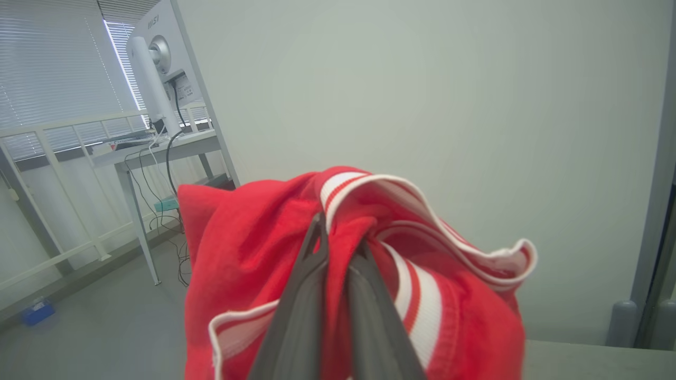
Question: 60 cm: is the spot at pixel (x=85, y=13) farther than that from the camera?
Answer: yes

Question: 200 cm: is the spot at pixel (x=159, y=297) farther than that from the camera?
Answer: no

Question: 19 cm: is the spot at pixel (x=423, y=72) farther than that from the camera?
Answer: yes

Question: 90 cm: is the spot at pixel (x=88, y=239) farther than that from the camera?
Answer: yes

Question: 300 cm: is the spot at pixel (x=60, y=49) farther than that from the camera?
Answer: no

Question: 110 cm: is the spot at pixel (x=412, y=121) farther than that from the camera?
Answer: no

